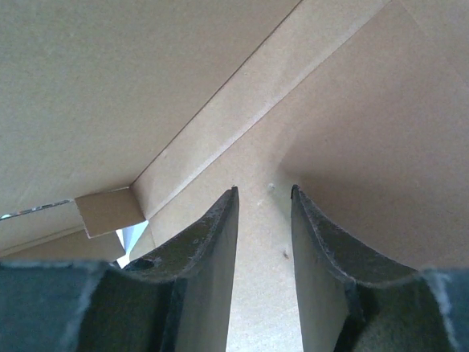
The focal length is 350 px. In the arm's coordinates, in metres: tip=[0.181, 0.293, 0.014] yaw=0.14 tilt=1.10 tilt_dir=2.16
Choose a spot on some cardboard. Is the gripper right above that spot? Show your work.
Cardboard: pixel (111, 213)
Spot straight below the gripper: (284, 196)
Error right in the image ≈ -0.122 m
Error up in the image ≈ -0.015 m
Image right, in the arm's axes = (cos(yaw), sin(yaw)) = (cos(0.14), sin(0.14)) = (0.990, 0.140)
Image up, in the arm's axes = (-sin(yaw), cos(yaw)) = (-0.140, 0.990)
Move = error right × image right + error up × image up = -0.122 × (0.990, 0.140) + (-0.015) × (-0.140, 0.990) = (-0.119, -0.032) m
New position = tip + move = (0.181, 0.293) + (-0.119, -0.032) = (0.062, 0.261) m
Distance to move = √((-0.119)² + (-0.032)²) = 0.123 m
Lined up (within 0.02 m)? 0.123 ≥ 0.02, so no
